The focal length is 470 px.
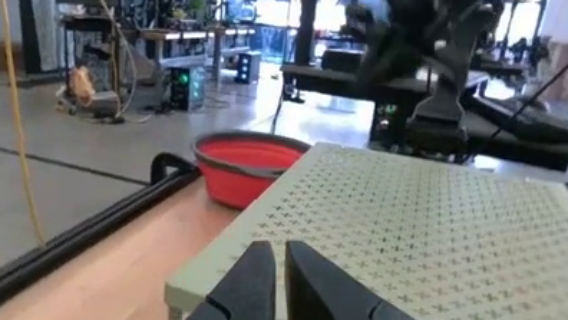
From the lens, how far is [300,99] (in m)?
1.352

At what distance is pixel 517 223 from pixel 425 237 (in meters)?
0.082

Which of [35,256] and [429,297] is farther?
[35,256]

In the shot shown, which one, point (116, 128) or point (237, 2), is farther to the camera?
point (237, 2)

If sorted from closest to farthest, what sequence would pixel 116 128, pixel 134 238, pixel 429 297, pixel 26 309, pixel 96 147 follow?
pixel 429 297
pixel 26 309
pixel 134 238
pixel 96 147
pixel 116 128

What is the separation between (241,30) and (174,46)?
801mm

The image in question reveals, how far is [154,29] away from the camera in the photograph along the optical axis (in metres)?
4.884

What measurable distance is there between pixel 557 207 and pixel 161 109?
4938 mm

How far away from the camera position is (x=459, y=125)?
0.741 metres

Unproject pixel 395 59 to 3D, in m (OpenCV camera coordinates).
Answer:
(0.132, -0.121, 0.583)

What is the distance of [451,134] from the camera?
28.78 inches

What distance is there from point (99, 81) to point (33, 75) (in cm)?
141.6

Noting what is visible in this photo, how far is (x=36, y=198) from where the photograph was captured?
263.2 cm

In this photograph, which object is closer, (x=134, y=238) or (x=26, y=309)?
(x=26, y=309)

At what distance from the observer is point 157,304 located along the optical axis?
17.19 inches

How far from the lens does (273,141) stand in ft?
2.607

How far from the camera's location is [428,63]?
1.898 ft

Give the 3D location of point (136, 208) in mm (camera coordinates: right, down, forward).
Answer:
(-202, 67, 617)

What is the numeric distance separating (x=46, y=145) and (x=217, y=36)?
2.605m

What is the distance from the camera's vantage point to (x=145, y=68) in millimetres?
5025

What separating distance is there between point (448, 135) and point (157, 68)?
4.751 metres

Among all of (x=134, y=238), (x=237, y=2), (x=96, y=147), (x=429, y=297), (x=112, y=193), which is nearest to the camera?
(x=429, y=297)

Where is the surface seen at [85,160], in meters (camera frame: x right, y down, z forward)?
(-1.488, -0.002, 3.328)
